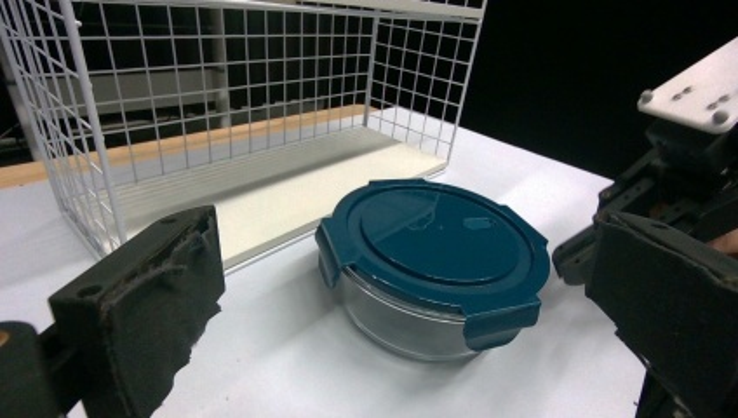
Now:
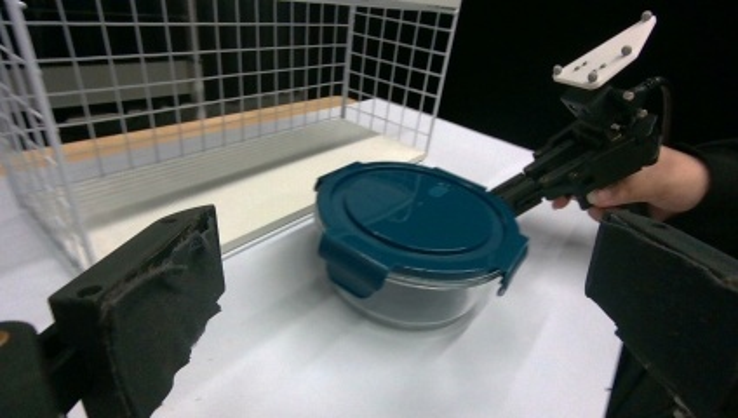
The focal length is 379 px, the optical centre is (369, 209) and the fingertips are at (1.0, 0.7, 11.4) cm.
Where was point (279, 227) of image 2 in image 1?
[298, 235]
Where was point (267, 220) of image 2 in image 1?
[288, 227]
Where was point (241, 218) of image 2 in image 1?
[264, 225]
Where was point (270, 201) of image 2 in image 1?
[292, 208]
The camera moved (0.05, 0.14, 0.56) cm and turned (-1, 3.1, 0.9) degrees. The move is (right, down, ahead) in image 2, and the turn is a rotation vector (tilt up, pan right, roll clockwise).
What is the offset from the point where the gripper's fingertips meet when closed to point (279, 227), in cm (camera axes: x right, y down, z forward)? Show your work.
In image 1: (298, 235)
Lens distortion: small
With the camera's turn undone = (298, 235) rotated by (1, -3.1, -0.9) degrees = (277, 230)
Shift in y = 230 - 227 = 3 px, too small to triangulate
Depth ≈ 33.9 cm
Right of the camera = (x - centre x) * depth / focal length = (279 - 369) * 33.9 / 379 = -8.1 cm
Down from the camera = (y - centre y) * depth / focal length = (227 - 209) * 33.9 / 379 = 1.6 cm
Offset = (right, down, depth) - fingertips = (-8.1, 1.6, 33.9) - (1.0, 0.7, 11.4) = (-9.1, 0.9, 22.5) cm
Would closing now pinch that exact spot? no
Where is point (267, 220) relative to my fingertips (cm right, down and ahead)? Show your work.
In image 1: (288, 227)
Lens distortion: small
With the camera's turn undone = (288, 227) rotated by (1, -3.1, -0.9) degrees = (267, 222)
Shift in y = 222 - 220 = 2 px, too small to triangulate
Depth ≈ 32.9 cm
Right of the camera = (x - centre x) * depth / focal length = (267 - 369) * 32.9 / 379 = -8.9 cm
Down from the camera = (y - centre y) * depth / focal length = (220 - 209) * 32.9 / 379 = 1.0 cm
Offset = (right, down, depth) - fingertips = (-8.9, 1.0, 32.9) - (1.0, 0.7, 11.4) = (-9.9, 0.3, 21.5) cm
Would closing now pinch that exact spot? no
